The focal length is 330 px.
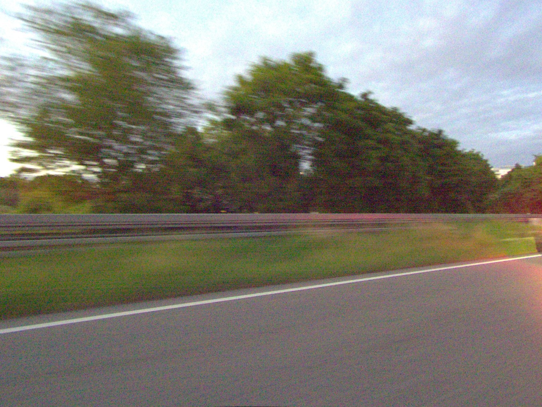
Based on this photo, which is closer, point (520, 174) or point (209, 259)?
point (209, 259)

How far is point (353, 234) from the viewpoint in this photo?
10.8 meters

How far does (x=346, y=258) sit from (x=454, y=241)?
486 centimetres

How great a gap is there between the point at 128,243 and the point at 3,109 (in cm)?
1520

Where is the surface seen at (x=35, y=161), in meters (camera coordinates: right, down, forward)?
(-13.93, -2.36, 19.01)

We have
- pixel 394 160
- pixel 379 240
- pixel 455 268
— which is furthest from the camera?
pixel 394 160

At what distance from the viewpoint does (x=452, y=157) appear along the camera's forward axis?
34.5 meters

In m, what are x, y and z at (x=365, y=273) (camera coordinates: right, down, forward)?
(2.01, 1.45, 7.28)

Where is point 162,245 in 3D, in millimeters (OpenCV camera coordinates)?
(-2394, 883, 7239)

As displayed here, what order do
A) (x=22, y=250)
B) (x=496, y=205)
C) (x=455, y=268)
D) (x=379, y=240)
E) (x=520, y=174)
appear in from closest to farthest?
1. (x=22, y=250)
2. (x=455, y=268)
3. (x=379, y=240)
4. (x=496, y=205)
5. (x=520, y=174)

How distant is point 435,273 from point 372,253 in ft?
4.93

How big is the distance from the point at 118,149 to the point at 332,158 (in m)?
14.3

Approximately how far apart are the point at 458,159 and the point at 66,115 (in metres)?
33.1

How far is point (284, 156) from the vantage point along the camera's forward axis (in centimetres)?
2612

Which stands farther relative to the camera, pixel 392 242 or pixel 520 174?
pixel 520 174

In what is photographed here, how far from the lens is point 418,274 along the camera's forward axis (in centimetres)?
727

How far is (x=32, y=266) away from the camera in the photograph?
5469 millimetres

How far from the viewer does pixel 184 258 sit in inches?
255

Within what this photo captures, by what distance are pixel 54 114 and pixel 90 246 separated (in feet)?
39.8

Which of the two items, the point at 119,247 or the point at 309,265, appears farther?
the point at 309,265

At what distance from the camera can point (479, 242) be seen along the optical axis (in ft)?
35.9

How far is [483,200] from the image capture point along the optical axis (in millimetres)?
43742

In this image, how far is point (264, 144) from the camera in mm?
28101
